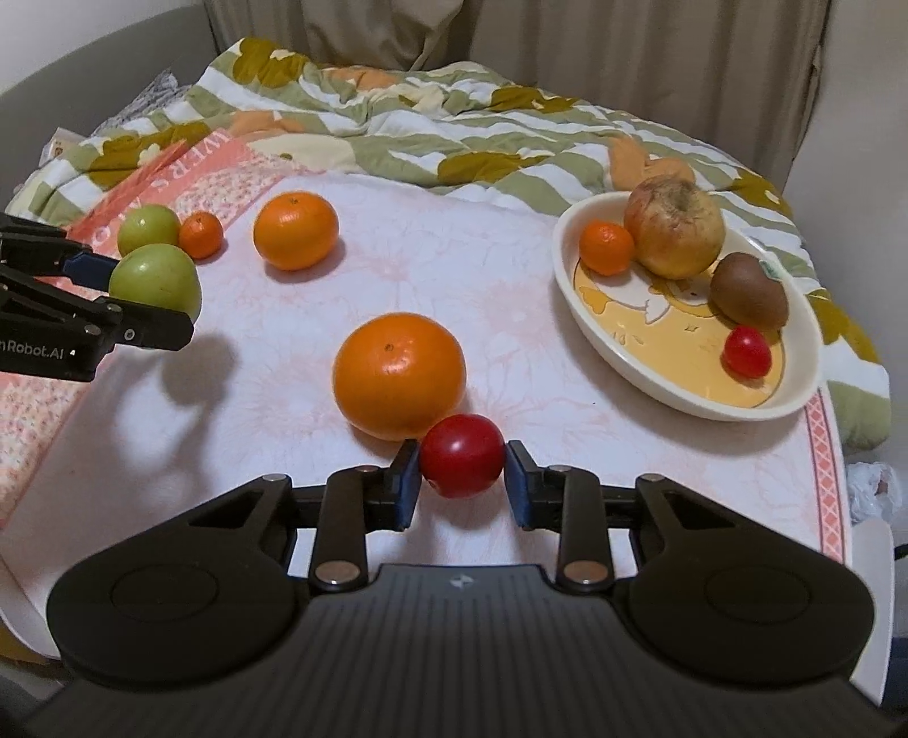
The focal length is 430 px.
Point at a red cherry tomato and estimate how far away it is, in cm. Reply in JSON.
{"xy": [462, 456], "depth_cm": 13.3}
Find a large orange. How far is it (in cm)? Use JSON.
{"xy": [398, 382], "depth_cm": 16.9}
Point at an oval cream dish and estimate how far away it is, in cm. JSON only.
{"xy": [640, 368], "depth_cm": 18.7}
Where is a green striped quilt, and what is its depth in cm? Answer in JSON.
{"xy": [454, 130], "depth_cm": 85.1}
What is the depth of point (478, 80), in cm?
103.2
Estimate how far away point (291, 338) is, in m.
0.235
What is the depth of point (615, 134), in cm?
84.2
